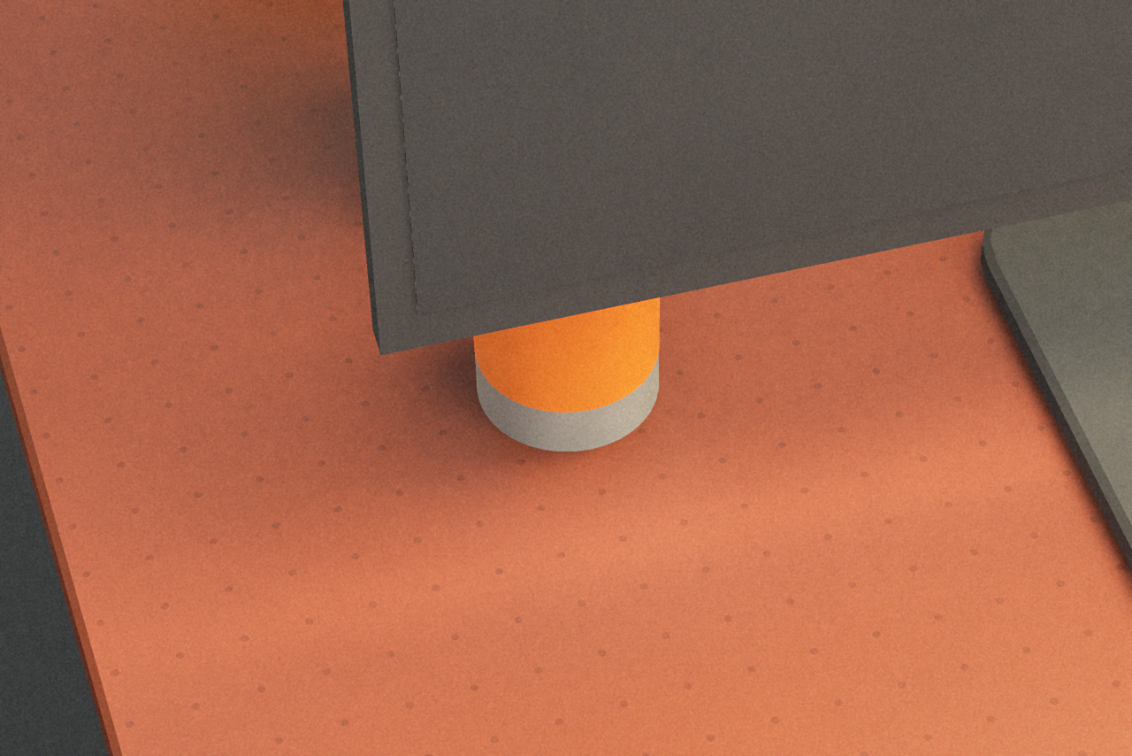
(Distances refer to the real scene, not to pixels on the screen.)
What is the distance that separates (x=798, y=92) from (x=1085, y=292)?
173mm

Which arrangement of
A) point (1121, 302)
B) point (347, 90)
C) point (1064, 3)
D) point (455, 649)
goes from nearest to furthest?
point (1064, 3)
point (455, 649)
point (1121, 302)
point (347, 90)

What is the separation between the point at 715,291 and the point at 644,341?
5.8cm

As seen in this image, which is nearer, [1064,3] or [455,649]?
[1064,3]

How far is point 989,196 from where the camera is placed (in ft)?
2.38

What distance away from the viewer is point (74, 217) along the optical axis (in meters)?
0.87

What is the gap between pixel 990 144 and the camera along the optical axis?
28.03 inches

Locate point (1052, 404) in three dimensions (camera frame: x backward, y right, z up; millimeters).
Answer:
(-811, 124, -7)

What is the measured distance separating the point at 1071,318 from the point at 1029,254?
0.03 meters

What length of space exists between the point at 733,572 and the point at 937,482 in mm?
59

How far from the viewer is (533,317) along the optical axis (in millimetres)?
714

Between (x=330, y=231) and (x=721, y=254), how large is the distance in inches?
7.07

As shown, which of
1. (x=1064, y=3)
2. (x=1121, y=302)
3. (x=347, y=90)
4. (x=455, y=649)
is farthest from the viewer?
(x=347, y=90)

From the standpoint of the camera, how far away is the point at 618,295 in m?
0.72

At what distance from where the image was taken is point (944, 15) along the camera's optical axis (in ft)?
2.23

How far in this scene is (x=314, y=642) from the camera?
0.77 m

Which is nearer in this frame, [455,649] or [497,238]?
[497,238]

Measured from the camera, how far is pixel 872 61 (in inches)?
26.91

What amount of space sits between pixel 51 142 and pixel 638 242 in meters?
0.25

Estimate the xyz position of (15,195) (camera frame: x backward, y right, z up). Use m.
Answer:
(-0.877, -0.152, 0.050)

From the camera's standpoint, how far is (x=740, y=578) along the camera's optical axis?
780 mm

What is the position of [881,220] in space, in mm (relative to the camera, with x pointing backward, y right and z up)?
(-721, 71, 36)
